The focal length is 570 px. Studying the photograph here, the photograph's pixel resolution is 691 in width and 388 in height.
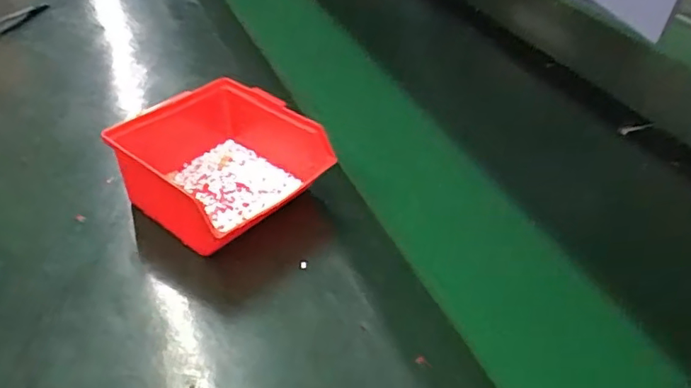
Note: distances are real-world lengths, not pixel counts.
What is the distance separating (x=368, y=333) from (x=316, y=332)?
34 mm

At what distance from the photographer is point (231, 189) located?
464 millimetres

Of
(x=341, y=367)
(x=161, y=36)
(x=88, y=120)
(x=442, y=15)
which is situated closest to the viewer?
(x=341, y=367)

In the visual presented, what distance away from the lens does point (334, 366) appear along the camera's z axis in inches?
13.59

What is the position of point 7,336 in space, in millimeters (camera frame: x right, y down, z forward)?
(-214, 90, 357)

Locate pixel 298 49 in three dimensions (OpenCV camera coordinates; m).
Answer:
(-0.068, -0.208, 0.817)

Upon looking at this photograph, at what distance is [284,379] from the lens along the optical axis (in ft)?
1.11

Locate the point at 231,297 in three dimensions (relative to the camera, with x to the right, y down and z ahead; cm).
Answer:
(-7.8, 7.1, 38.8)

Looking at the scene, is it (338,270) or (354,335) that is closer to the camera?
(354,335)

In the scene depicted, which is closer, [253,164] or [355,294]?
[355,294]

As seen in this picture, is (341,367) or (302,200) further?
(302,200)

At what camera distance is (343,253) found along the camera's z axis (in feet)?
1.36

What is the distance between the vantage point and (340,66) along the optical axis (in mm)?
769

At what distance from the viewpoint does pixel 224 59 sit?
2.191 feet

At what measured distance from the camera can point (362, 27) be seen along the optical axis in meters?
1.12

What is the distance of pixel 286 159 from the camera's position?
0.48m

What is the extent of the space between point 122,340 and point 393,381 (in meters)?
0.17

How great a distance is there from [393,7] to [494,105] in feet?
1.47

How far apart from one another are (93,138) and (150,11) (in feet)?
1.15

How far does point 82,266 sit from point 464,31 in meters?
0.80

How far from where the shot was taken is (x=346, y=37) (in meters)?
0.77

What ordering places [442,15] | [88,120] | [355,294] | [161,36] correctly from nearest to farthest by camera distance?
[355,294], [88,120], [161,36], [442,15]

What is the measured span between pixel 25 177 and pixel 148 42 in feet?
1.07
